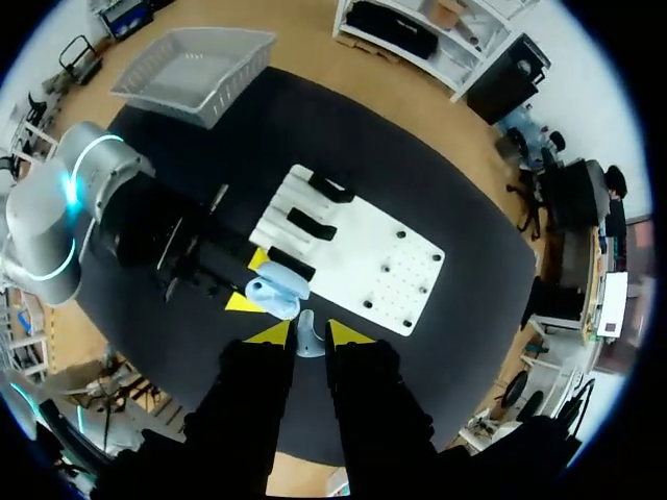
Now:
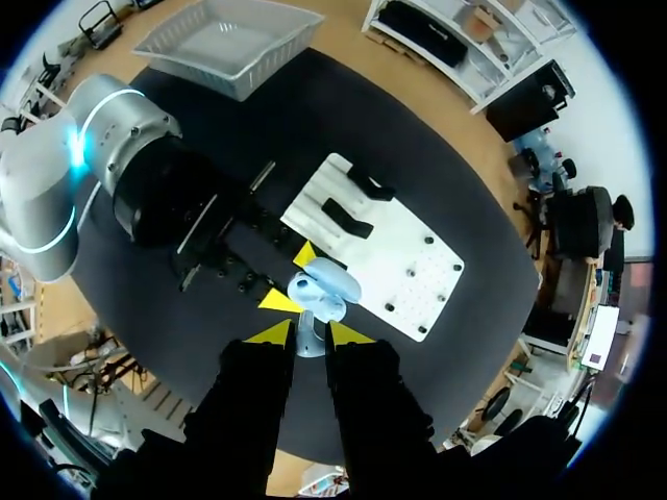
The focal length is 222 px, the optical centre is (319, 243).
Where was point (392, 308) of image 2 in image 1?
[370, 305]
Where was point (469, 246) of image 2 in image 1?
[447, 235]
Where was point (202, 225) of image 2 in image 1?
[173, 245]
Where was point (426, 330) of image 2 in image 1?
[412, 324]
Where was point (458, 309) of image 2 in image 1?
[444, 300]
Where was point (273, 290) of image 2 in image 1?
[235, 293]
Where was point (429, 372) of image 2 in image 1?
[423, 365]
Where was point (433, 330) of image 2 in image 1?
[419, 323]
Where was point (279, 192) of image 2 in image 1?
[249, 208]
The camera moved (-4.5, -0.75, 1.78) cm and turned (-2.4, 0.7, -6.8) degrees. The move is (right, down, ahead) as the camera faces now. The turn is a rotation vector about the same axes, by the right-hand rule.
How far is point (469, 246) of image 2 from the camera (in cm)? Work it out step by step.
Match in image 1: (447, 235)
Lens distortion: too large to triangulate
Depth by eye ≈ 34.0 cm
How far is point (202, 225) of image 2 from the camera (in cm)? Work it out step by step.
Match in image 1: (173, 245)
Lens distortion: too large to triangulate
Depth by eye ≈ 14.8 cm
